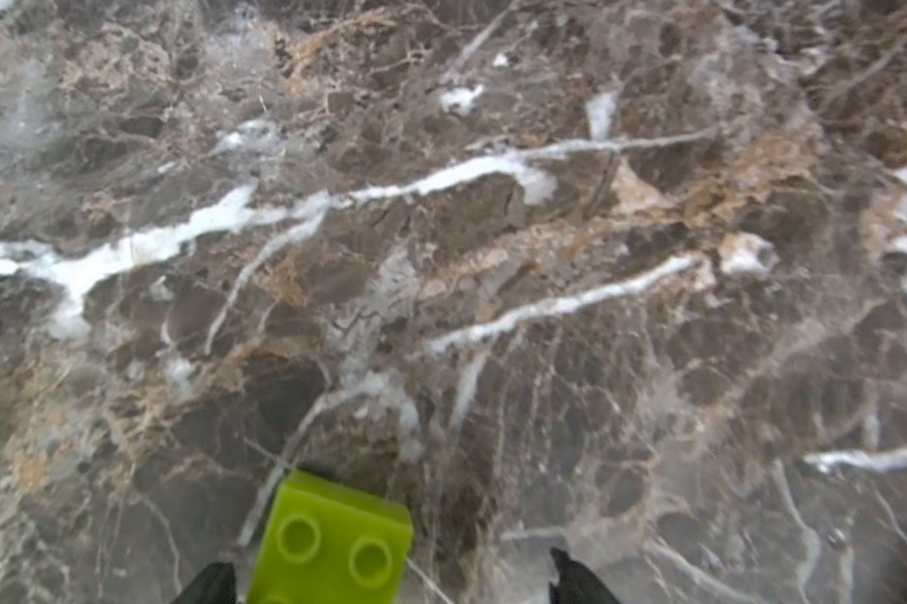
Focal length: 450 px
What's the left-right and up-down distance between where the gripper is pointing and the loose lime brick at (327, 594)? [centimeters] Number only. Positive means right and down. (-1.4, 0.4)
